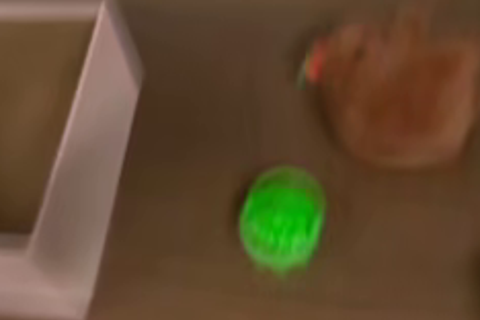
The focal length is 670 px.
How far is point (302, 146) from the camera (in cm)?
49.0
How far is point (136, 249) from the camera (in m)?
0.453
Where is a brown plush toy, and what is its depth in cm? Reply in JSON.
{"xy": [396, 74], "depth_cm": 43.0}
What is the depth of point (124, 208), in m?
0.474
